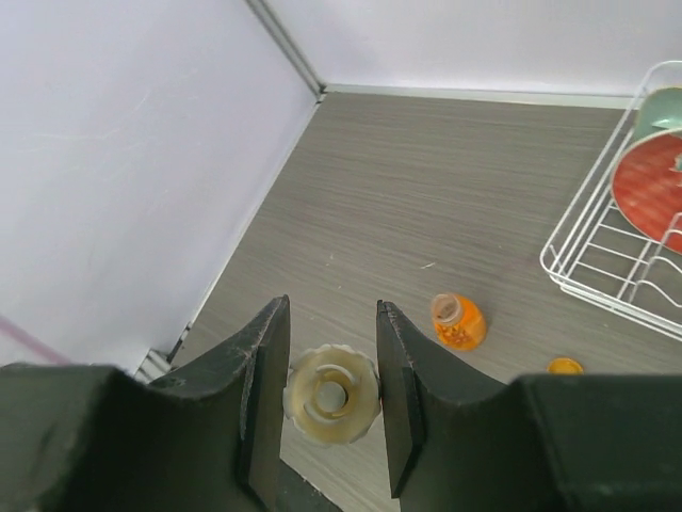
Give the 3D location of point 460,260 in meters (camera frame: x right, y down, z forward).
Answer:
(0.183, 0.008, 0.645)

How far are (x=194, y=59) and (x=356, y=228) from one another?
1.472 feet

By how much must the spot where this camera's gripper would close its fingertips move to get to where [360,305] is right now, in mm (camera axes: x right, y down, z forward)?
(33, 65, 547)

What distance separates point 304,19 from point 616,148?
2.062ft

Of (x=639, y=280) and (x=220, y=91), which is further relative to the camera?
(x=220, y=91)

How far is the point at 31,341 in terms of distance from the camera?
2.334 feet

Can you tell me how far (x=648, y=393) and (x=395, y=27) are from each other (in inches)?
32.74

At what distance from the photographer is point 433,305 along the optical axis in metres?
0.53

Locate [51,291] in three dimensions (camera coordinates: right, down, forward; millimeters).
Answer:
(-502, 62, 713)

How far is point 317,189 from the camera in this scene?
861 mm

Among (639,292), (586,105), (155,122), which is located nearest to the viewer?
(639,292)

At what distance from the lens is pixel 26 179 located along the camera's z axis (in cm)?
64.0

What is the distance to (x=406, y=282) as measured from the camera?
2.212ft

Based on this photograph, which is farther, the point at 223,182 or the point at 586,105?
the point at 223,182

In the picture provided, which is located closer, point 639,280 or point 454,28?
point 639,280

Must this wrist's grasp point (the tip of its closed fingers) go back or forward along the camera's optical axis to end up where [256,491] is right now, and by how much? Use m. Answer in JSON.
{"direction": "back", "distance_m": 0.062}

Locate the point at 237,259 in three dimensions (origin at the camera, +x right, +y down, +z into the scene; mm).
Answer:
(-225, 9, 888)

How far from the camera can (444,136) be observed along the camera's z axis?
76.1 cm

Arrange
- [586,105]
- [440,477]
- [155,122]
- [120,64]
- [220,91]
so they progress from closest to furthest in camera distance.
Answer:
1. [440,477]
2. [586,105]
3. [120,64]
4. [155,122]
5. [220,91]

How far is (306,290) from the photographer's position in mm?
764

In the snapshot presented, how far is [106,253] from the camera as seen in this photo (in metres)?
0.77

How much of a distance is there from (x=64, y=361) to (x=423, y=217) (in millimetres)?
703

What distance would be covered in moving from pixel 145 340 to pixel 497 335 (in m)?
0.70

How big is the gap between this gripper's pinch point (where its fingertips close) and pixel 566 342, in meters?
0.49

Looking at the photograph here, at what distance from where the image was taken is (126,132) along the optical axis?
73.4cm

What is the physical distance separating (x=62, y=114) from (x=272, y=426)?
74.3 centimetres

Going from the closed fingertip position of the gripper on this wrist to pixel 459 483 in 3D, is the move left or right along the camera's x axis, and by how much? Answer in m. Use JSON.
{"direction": "right", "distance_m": 0.019}
